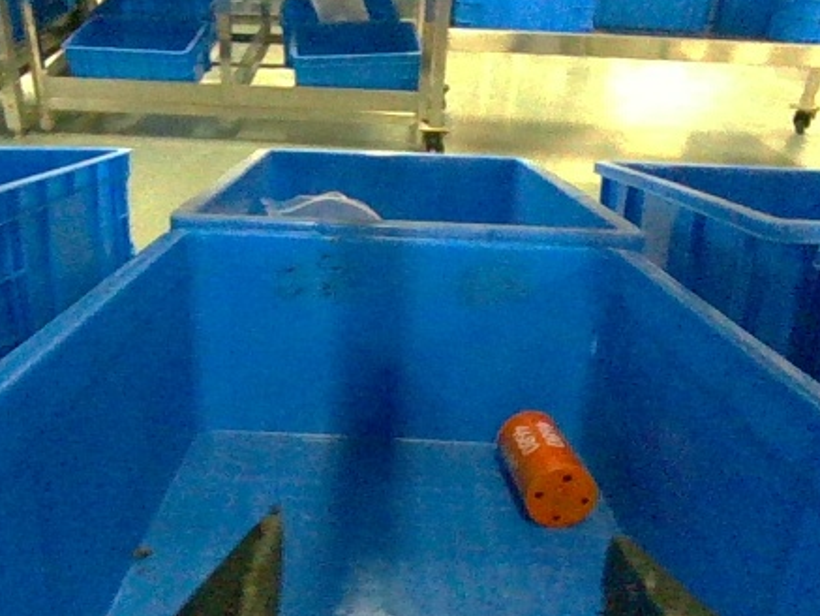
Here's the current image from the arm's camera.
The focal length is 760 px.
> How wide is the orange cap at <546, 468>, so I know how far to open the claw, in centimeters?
about 4.4 cm
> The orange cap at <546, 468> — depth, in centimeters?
about 45.8 cm
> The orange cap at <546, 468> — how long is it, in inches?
about 3.3 in
